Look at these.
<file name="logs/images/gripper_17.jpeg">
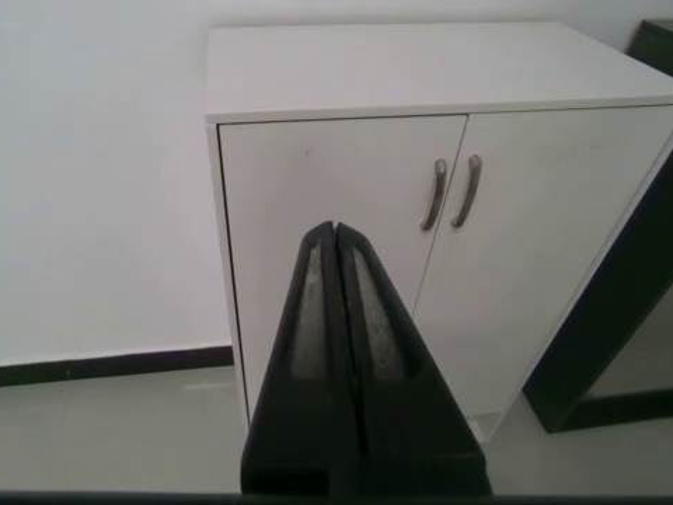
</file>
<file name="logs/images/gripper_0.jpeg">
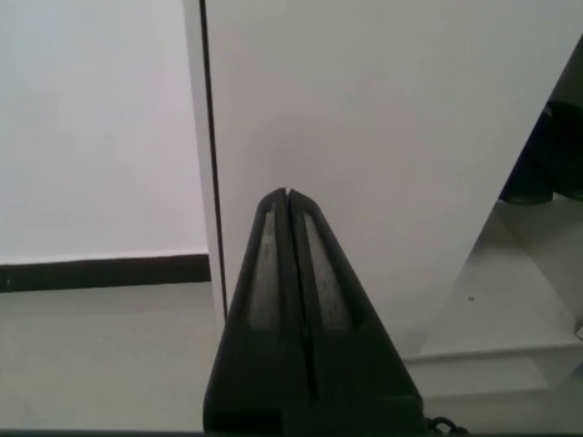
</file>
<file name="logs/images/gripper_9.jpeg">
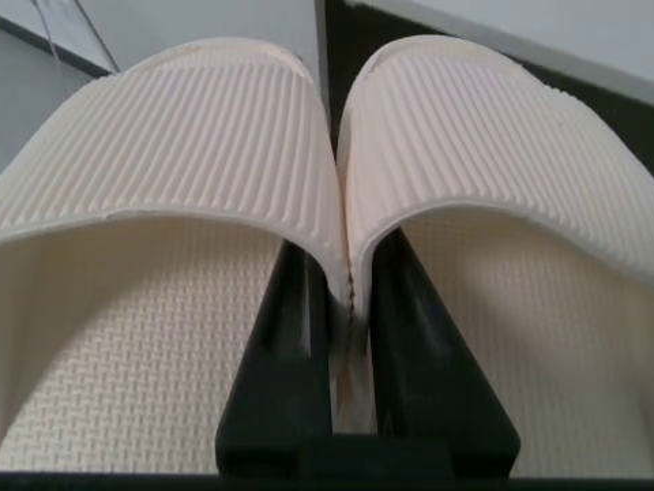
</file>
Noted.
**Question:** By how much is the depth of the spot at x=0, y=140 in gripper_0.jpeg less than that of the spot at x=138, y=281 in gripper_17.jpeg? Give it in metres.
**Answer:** 0.345

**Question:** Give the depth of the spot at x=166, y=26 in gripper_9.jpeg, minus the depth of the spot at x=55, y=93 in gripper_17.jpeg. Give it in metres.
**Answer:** 0.131

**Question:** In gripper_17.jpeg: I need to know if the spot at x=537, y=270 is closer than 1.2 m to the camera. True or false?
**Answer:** True

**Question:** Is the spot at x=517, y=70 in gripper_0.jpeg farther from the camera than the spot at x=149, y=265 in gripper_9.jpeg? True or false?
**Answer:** True

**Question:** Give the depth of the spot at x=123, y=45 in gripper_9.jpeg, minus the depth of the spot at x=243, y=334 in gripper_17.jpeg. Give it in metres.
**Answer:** 0.269

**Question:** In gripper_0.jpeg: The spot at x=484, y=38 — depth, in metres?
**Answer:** 0.277

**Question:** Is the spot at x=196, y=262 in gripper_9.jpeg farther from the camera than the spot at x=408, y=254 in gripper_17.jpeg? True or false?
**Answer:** False

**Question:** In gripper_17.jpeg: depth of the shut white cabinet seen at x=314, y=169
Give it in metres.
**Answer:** 0.476

